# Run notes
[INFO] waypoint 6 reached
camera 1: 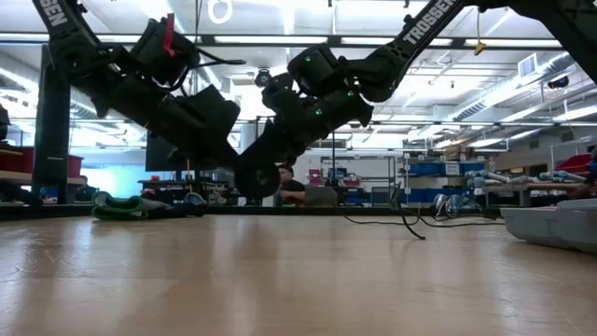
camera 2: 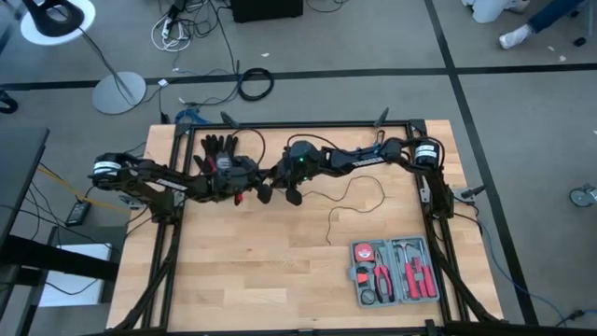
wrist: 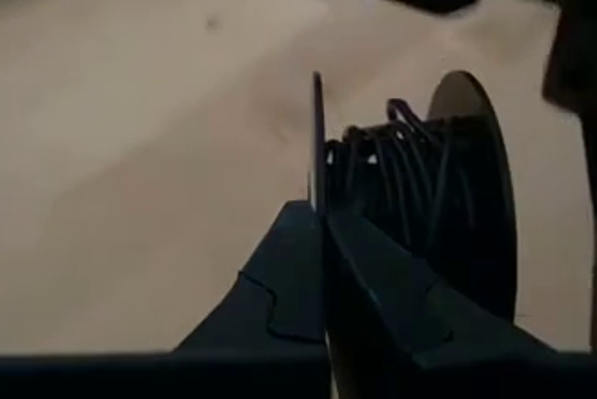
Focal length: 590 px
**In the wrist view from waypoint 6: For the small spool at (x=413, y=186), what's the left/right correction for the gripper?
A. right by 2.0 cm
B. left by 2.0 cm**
A. right by 2.0 cm

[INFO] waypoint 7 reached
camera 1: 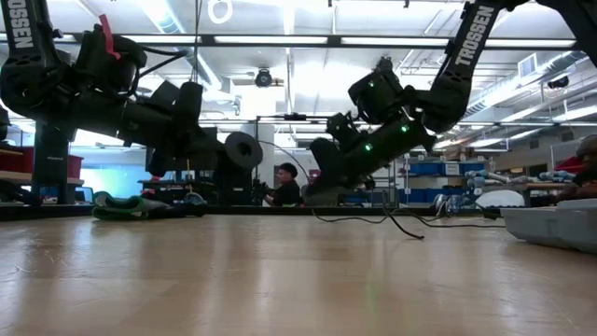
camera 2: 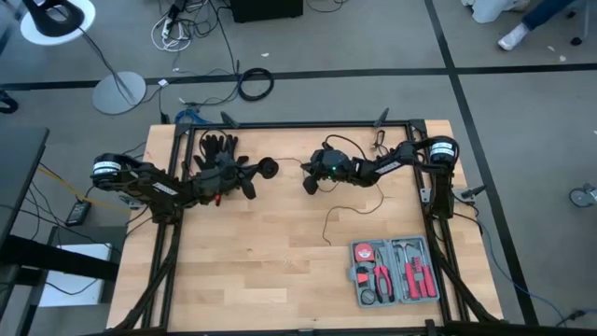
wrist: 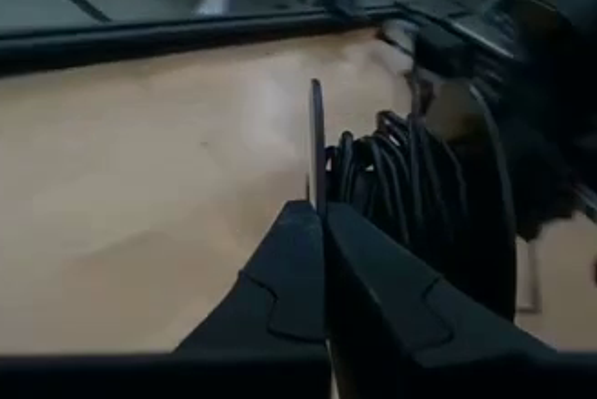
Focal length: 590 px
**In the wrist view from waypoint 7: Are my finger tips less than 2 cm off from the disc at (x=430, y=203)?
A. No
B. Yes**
A. No

